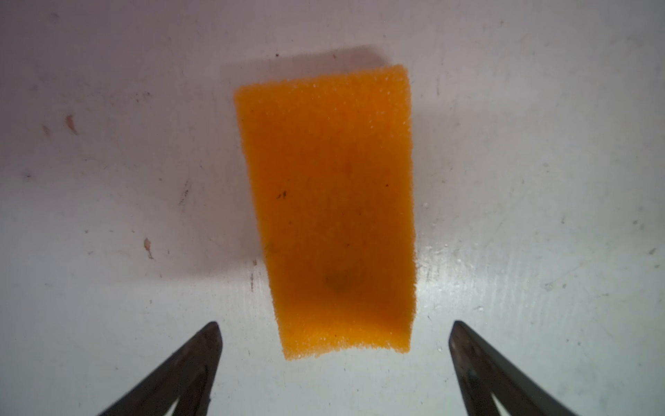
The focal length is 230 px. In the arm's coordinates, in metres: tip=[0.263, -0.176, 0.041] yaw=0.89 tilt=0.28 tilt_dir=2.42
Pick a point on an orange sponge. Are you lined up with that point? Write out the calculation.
Orange sponge: pixel (326, 129)
Where the gripper would land: (331, 293)
Gap right in the picture ~ -0.002 m
Gap up in the picture ~ 0.079 m
Picture right, in the arm's axes = (cos(yaw), sin(yaw)) = (cos(0.89), sin(0.89)) = (0.629, 0.777)
Picture up, in the arm's axes = (-sin(yaw), cos(yaw)) = (-0.777, 0.629)
Move = gap right * picture right + gap up * picture up = -0.002 * (0.629, 0.777) + 0.079 * (-0.777, 0.629) = (-0.063, 0.048) m
Goal = tip + move = (0.263, -0.176) + (-0.063, 0.048) = (0.200, -0.128) m
Length of the move = sqrt((-0.063)**2 + 0.048**2) = 0.079 m
Lined up (within 0.02 m)? 0.079 >= 0.02, so no
